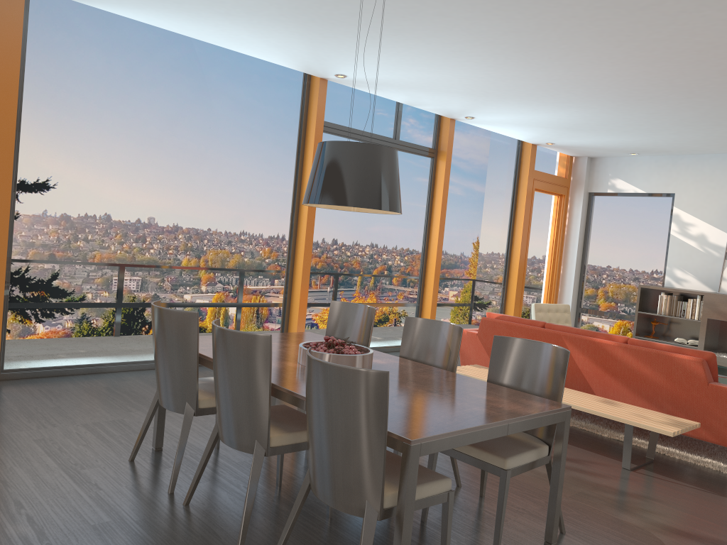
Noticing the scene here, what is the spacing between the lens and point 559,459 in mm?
3125

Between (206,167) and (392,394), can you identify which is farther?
(206,167)

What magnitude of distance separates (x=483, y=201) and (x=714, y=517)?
6133 mm

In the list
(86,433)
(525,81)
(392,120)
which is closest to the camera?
(86,433)

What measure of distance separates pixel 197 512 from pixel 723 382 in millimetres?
5740

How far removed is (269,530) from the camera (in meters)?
3.04

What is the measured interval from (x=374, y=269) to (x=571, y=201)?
441cm

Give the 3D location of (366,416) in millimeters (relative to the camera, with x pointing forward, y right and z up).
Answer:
(2331, 12, -555)

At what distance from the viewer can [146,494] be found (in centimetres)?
330

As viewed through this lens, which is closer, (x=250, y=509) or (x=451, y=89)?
(x=250, y=509)

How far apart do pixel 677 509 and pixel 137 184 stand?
16.4 feet

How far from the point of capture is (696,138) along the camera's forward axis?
26.8ft

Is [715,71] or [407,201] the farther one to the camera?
[407,201]

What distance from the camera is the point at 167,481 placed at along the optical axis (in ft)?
11.5

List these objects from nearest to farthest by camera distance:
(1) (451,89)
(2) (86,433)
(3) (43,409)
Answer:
(2) (86,433)
(3) (43,409)
(1) (451,89)

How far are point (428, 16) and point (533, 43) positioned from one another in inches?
38.2

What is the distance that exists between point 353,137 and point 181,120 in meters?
2.17

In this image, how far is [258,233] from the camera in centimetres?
676

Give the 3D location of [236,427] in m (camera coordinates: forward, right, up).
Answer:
(2.98, -0.60, -0.76)

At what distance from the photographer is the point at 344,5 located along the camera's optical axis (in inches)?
183

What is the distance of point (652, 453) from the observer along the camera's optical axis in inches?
185

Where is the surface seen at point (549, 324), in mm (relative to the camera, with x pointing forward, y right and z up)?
(5639, 1663, -517)

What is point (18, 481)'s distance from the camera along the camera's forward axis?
3310 mm
